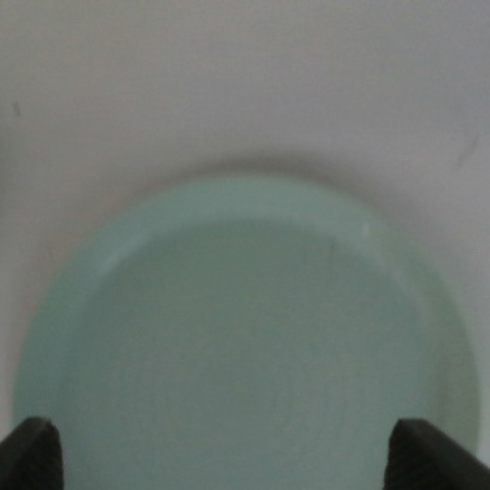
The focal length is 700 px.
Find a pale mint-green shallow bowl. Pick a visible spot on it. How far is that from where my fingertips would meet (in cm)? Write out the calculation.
Where the fingertips would meet: at (224, 466), depth ≈ 11.9 cm
Pale mint-green shallow bowl: at (249, 332), depth ≈ 30.2 cm
Forward = object depth − fingertip depth = 30.2 − 11.9 = 18.3 cm
Right of the fingertips ≈ 2.1 cm
Down from the fingertips ≈ -0.9 cm
Distance = √(forward² + right² + down²) = √(18.3² + 2.1² + (-0.9)²) = 18.4 cm
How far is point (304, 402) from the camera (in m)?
0.290
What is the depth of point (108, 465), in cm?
30.0
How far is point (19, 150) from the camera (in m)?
0.349
